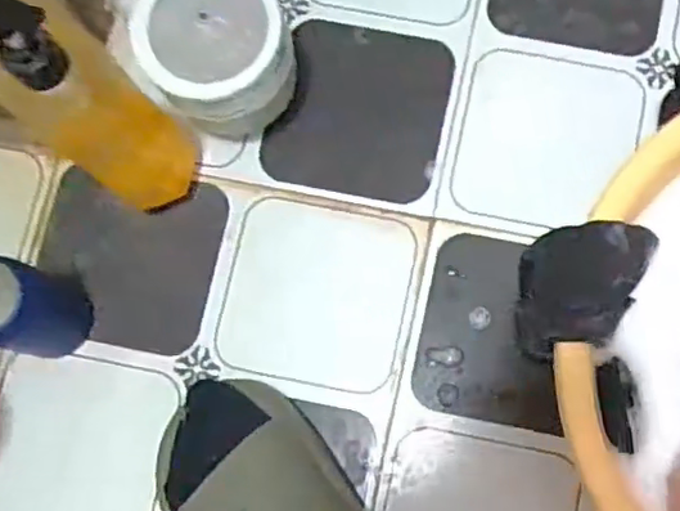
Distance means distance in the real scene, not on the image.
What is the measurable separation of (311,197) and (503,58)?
0.185 m

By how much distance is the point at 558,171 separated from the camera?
0.576 metres

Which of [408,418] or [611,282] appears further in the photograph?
[408,418]

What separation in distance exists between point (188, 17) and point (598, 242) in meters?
0.305

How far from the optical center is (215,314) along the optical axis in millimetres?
579

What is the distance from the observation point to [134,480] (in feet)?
1.972

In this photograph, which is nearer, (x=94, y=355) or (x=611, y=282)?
(x=611, y=282)

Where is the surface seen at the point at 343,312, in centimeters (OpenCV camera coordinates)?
(0.4, 4.2, 56.4)

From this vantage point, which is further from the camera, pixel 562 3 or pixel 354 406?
pixel 562 3

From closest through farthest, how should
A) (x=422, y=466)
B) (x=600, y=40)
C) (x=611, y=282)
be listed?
1. (x=611, y=282)
2. (x=422, y=466)
3. (x=600, y=40)

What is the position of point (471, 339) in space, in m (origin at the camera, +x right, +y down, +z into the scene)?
(0.097, 0.062, 0.551)

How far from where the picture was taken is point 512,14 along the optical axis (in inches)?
23.88

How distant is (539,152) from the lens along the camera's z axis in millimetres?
580

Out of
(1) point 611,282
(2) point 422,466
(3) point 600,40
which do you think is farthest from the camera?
(3) point 600,40

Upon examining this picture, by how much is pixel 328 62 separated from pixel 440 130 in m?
0.103

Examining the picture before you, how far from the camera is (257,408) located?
523mm

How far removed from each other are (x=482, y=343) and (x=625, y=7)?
0.292 m

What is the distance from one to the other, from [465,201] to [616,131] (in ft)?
0.428

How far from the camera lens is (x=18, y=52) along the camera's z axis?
42.9cm

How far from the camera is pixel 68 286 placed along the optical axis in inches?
22.56

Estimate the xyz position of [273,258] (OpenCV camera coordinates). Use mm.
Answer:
(-48, 3, 579)

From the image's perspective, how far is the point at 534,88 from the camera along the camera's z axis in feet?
1.943

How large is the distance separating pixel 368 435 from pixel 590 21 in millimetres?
367
